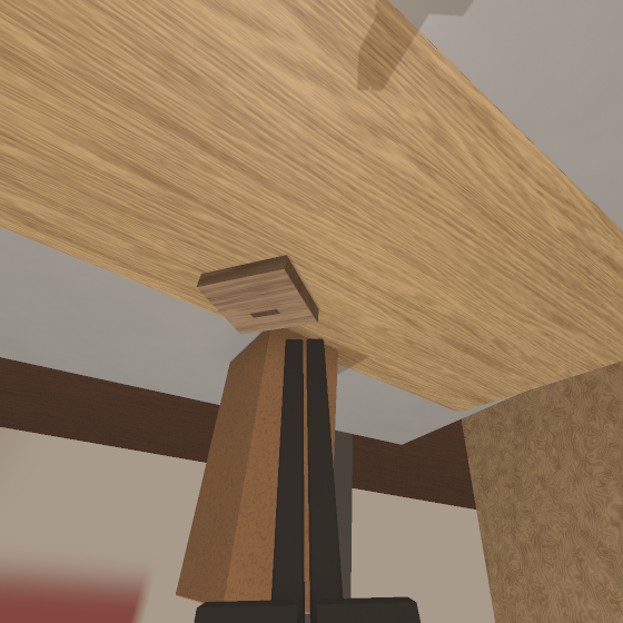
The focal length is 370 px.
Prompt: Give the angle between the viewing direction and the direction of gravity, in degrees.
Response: About 54 degrees.

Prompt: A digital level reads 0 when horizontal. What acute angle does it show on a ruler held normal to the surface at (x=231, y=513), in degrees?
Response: About 0 degrees.

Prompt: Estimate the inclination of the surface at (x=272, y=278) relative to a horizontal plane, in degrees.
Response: About 1 degree.

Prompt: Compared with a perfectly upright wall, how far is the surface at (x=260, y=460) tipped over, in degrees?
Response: About 0 degrees.

